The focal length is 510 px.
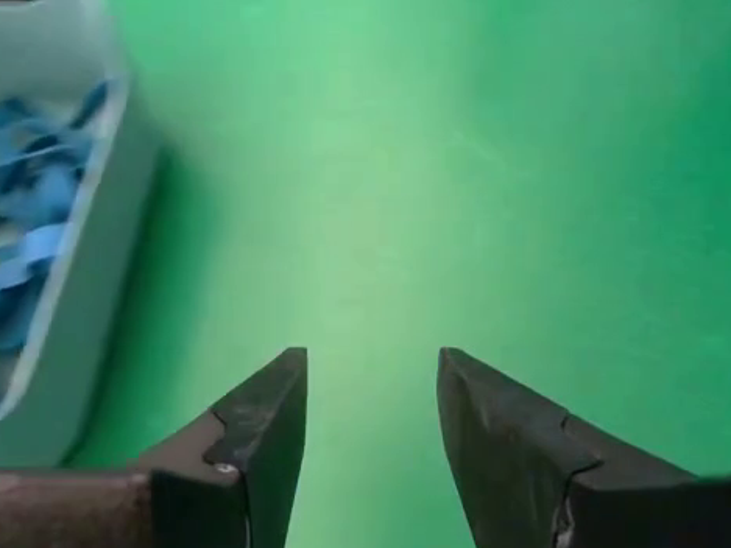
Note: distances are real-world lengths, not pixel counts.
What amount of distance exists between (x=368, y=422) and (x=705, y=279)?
0.616 ft

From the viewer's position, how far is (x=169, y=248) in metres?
0.295

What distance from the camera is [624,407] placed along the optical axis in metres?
0.251

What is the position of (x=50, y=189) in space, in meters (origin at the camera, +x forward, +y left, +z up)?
(0.276, 0.180, 0.049)

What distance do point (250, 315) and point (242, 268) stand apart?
29 millimetres

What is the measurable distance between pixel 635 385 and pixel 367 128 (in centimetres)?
20.4

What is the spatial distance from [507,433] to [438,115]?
0.268 metres

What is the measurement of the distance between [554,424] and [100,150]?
0.750 ft

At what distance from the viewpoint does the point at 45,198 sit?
27.6 centimetres

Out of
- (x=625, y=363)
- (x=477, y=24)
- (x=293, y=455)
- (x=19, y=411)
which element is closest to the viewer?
(x=293, y=455)

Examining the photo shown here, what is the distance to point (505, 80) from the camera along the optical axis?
1.052 ft

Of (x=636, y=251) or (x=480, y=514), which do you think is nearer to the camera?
(x=480, y=514)

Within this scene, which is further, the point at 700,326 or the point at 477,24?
the point at 477,24

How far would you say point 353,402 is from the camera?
25.8 centimetres

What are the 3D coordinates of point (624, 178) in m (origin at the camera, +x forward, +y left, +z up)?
(0.293, -0.144, 0.053)

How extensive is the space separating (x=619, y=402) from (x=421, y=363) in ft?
0.315

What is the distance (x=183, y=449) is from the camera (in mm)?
60

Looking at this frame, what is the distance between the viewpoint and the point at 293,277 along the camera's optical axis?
284 mm

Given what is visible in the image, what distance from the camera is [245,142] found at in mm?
317

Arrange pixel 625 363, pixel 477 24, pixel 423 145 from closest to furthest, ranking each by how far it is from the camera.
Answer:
1. pixel 625 363
2. pixel 423 145
3. pixel 477 24

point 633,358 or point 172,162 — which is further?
point 172,162

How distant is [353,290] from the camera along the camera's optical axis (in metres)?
0.279

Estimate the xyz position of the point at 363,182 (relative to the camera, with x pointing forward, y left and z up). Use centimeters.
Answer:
(30.2, 0.2, 5.4)
